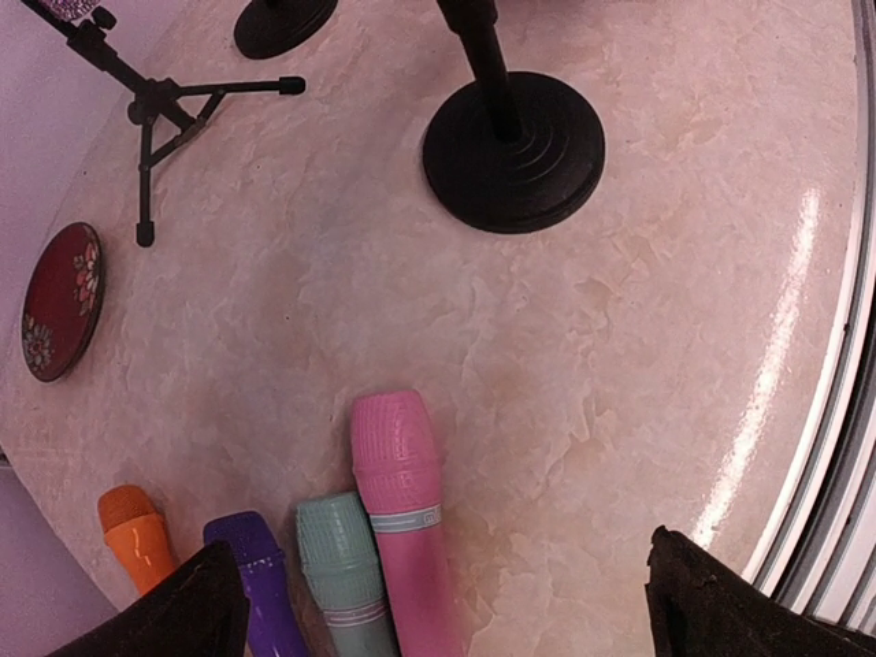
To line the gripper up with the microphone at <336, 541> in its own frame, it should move 52 mm left and 107 mm down.
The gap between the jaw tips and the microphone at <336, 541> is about 150 mm.
